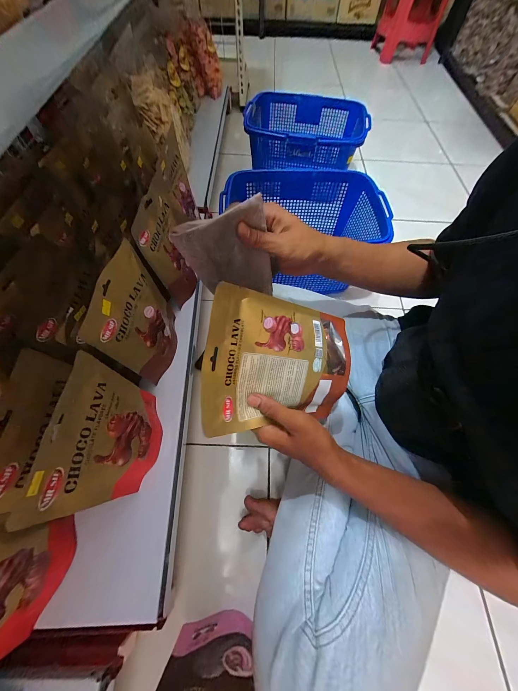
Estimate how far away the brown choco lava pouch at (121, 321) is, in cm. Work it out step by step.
Endpoints: (136, 252), (81, 343)
Physical span ≈ 19.2 cm
Apparent span = √((136 − 81)² + (343 − 252)²) = 106 px
Focal length ≈ 240 px
Distance = focal length × physical span ÷ apparent span = 240 × 19.2 ÷ 106 = 43.5 cm
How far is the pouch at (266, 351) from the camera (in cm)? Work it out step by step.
Endpoints: (225, 282), (225, 435)
Physical span ≈ 20.6 cm
Apparent span = 435 − 282 = 153 px
Distance = focal length × physical span ÷ apparent span = 240 × 20.6 ÷ 153 = 32.3 cm
